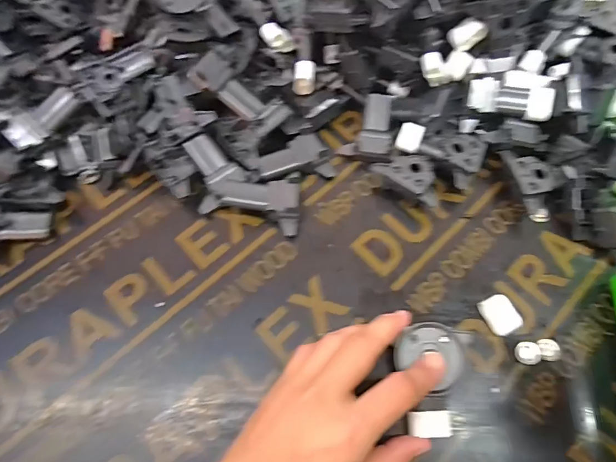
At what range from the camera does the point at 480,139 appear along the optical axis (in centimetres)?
31.1

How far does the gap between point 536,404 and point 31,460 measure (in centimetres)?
32.8

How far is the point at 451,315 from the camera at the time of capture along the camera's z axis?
0.282 meters

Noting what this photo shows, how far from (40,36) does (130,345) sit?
292 mm

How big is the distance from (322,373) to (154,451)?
12.7 centimetres

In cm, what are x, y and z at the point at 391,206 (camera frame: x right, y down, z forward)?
(6.9, -2.0, 32.4)

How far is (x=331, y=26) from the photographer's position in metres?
0.309

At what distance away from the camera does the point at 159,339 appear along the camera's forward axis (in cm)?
28.9

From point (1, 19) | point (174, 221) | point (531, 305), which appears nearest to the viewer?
point (531, 305)

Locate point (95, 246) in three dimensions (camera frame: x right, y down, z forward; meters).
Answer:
(-0.163, 0.012, 0.324)

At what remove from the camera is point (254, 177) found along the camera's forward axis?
12.72 inches

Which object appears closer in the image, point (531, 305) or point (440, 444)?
point (440, 444)

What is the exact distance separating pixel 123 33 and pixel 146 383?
0.286 metres

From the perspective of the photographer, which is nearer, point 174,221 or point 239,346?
point 239,346

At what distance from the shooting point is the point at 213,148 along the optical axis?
0.331m

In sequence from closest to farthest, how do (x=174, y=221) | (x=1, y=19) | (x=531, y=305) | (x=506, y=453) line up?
(x=506, y=453)
(x=531, y=305)
(x=174, y=221)
(x=1, y=19)

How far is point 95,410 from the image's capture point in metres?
0.274

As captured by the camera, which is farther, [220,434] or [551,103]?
[551,103]

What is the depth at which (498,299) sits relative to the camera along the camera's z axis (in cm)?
27.2

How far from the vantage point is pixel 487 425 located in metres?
0.252

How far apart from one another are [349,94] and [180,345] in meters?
0.242

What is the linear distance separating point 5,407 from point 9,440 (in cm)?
2.1

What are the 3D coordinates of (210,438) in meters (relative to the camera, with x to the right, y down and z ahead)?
(-0.061, 0.132, 0.260)
